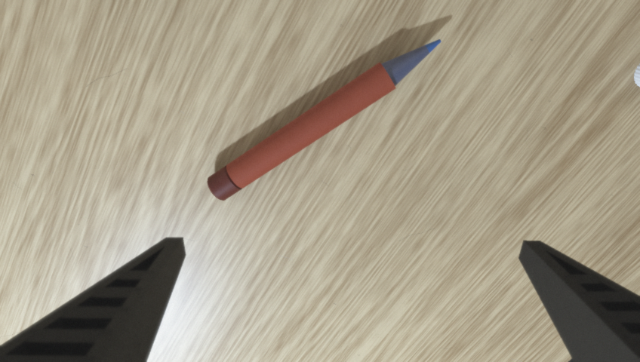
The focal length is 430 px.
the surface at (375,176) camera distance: 222 millimeters
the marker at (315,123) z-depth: 194 millimeters
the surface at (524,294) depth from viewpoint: 262 millimeters
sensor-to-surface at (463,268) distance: 251 millimeters
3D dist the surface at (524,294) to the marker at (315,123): 174 millimeters
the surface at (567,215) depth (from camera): 239 millimeters
